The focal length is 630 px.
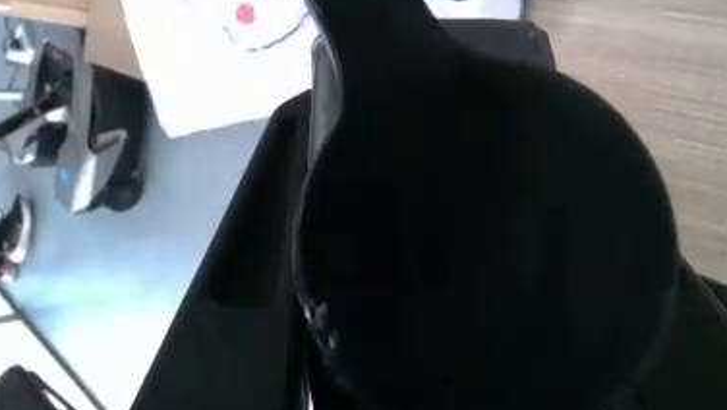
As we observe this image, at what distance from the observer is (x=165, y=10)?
1.453 ft

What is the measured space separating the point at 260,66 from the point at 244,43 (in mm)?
20

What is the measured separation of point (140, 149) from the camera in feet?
6.825

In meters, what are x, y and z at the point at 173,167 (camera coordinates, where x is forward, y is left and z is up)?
(2.063, 0.622, 0.125)

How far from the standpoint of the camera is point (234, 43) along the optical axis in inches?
15.67

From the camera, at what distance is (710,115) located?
13.12 inches

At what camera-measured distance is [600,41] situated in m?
0.370

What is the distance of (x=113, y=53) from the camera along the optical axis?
76.4 centimetres

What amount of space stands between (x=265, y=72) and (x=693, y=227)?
274mm

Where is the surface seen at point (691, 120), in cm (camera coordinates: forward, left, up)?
(34.0, -17.8, 4.6)

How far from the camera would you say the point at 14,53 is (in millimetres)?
2479

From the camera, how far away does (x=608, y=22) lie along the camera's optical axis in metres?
0.367

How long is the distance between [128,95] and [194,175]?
341 millimetres

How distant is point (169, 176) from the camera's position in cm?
208.3

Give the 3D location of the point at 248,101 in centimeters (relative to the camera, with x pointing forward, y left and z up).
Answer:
(43.2, 7.9, 7.2)
